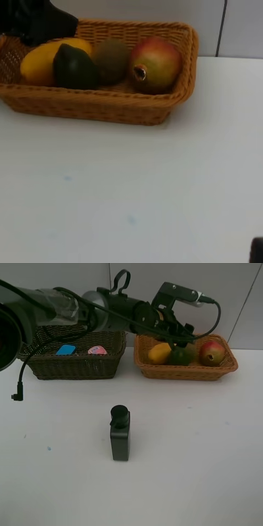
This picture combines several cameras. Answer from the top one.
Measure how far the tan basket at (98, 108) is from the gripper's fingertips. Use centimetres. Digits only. 43.2
